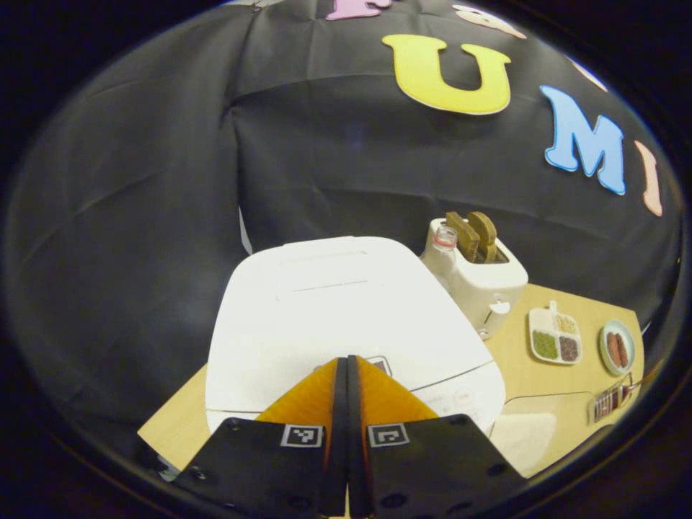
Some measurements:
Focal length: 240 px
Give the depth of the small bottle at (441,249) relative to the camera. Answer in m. The small bottle at (441,249) sits about 0.351 meters away.
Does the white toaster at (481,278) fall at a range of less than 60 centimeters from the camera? Yes.
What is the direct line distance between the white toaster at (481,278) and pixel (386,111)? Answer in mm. Looks like 518 millimeters.
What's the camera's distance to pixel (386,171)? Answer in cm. It's about 58.7 centimeters away.
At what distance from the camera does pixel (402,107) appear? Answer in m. I'd estimate 0.464 meters.
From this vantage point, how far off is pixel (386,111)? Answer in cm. I'd estimate 48.4 centimeters.
